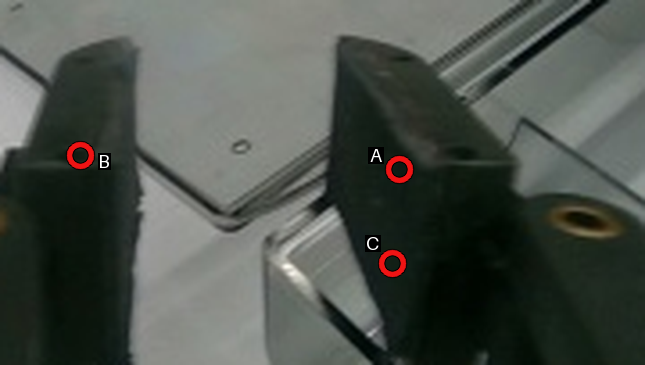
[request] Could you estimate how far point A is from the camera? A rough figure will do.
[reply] 9 cm.
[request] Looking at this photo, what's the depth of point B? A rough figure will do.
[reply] I'd estimate 8 cm.
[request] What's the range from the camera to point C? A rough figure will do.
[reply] Approximately 9 cm.
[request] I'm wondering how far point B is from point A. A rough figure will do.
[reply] I get 3 cm.
